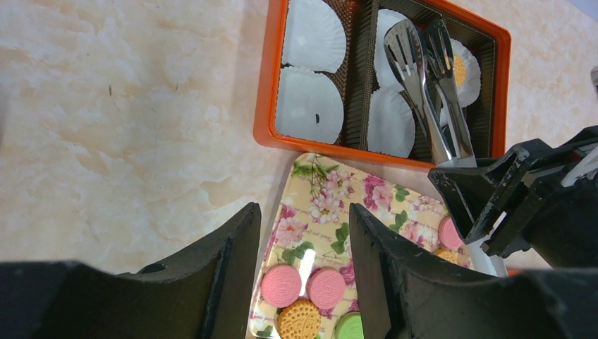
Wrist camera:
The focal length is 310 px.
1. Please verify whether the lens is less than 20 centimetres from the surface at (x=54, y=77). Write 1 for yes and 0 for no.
0
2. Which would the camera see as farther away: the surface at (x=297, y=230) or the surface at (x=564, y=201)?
surface at (x=297, y=230)
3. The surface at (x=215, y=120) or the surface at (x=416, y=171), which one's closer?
surface at (x=215, y=120)
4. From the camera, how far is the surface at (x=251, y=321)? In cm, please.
31.3
